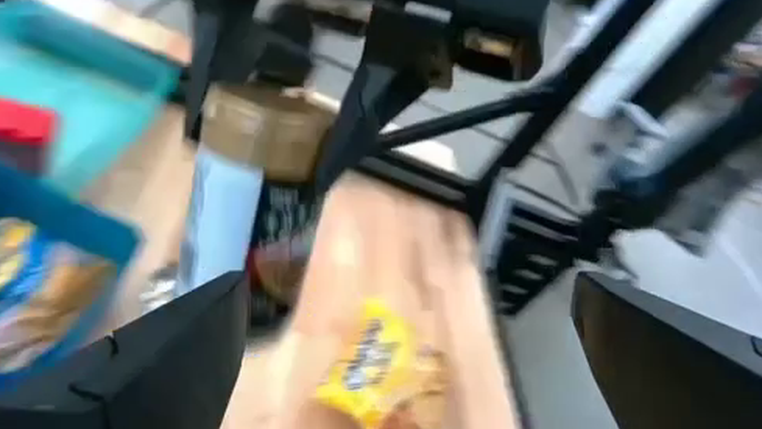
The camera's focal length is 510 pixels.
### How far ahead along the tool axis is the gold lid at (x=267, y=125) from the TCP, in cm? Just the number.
9.2

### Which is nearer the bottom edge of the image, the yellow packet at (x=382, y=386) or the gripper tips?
the yellow packet at (x=382, y=386)

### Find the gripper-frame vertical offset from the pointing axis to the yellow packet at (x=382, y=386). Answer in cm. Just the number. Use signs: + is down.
25.4

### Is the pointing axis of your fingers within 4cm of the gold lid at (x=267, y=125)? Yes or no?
no

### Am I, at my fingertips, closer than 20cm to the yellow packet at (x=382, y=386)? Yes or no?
no

